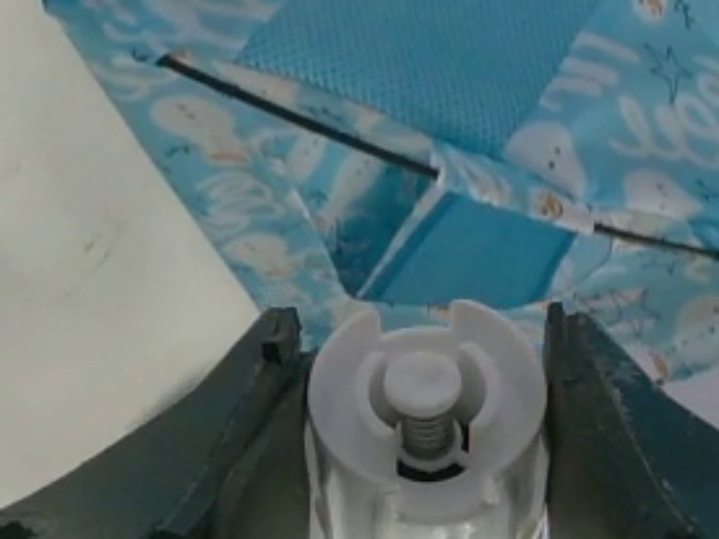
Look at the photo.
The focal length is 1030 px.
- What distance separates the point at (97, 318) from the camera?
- approximately 51 cm
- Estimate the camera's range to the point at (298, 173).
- approximately 54 cm
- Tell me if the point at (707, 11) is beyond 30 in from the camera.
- no
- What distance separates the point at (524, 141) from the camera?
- approximately 36 cm
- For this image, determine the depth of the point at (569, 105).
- approximately 37 cm
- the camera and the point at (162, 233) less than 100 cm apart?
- yes
